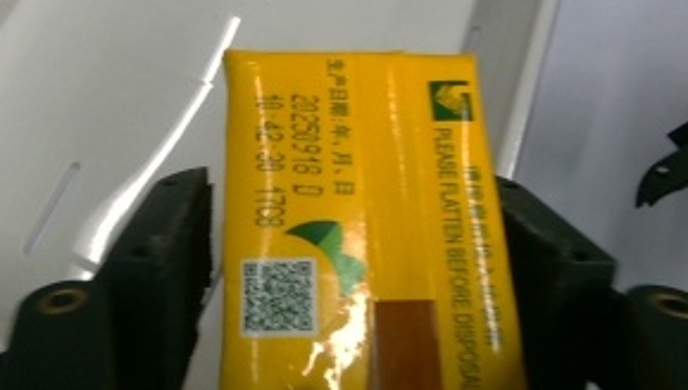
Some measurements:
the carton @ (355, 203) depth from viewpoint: 7.6 cm.
